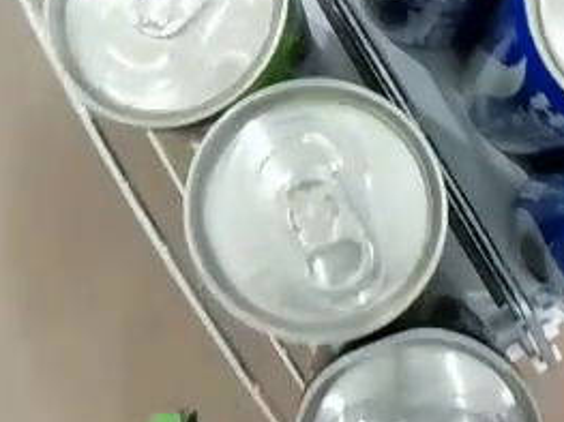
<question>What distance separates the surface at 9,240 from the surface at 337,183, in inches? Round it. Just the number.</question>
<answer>7</answer>
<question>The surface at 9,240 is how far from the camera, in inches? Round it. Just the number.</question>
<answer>12</answer>
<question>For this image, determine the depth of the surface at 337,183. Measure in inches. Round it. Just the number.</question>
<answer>6</answer>
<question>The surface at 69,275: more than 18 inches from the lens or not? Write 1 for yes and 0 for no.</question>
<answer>0</answer>
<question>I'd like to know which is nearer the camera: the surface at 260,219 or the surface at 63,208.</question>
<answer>surface at 260,219</answer>
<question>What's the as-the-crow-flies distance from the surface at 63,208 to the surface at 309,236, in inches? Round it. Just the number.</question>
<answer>7</answer>
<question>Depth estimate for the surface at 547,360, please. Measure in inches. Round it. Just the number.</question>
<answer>11</answer>
